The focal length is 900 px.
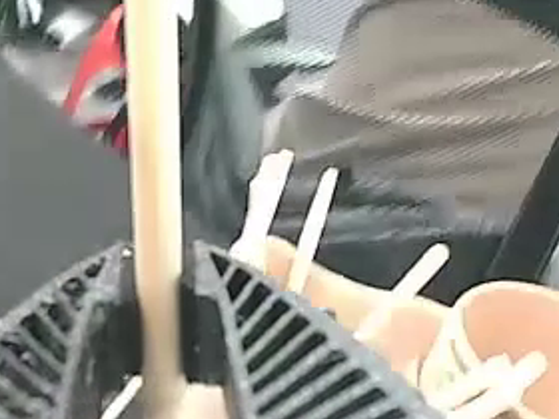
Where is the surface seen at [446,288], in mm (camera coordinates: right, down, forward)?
(136, 64, 760)

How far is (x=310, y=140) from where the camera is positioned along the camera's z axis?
0.807 metres

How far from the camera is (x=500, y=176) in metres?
0.694

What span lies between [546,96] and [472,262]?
0.157 m

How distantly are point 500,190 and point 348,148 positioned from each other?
0.139 m

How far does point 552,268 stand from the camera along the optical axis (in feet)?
2.475

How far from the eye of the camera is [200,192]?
2.955 feet

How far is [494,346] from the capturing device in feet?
0.957

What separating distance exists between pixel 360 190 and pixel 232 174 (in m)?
0.147

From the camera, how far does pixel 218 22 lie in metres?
0.853

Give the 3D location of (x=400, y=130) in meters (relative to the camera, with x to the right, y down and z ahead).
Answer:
(0.098, -0.064, 0.738)

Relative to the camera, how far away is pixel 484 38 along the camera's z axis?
0.660 m

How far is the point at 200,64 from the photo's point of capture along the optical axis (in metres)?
0.883

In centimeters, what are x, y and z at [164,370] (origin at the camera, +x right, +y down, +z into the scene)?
(-1.6, 2.3, 13.0)

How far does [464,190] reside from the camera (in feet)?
2.362

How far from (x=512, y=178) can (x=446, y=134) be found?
0.197 ft
